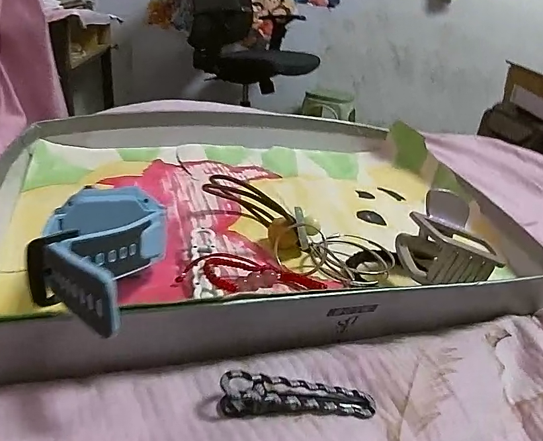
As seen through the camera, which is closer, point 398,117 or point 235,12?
point 235,12

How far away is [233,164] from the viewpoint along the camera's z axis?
33.2 centimetres

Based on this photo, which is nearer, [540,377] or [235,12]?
[540,377]

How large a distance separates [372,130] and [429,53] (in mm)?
2231

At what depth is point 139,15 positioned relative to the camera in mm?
1794

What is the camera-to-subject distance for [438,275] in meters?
0.199

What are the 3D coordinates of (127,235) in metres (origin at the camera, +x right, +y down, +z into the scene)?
(-0.056, 0.004, 0.153)

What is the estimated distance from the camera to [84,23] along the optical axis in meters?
0.771

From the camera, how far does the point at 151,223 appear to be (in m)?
0.170

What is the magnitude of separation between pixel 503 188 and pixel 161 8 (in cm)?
188.9

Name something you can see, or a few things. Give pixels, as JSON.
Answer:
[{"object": "black-and-white braided bracelet", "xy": [296, 404]}]

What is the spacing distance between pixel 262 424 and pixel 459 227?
6.70 inches

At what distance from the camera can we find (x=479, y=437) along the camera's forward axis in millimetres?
132

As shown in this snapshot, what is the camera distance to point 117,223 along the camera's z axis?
16.8cm

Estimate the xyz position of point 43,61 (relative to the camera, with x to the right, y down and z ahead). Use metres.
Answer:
(-0.489, -0.397, 0.772)

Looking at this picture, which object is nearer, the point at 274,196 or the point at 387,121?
the point at 274,196

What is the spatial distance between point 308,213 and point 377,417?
16.4 cm

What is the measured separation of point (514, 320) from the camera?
20.9 cm
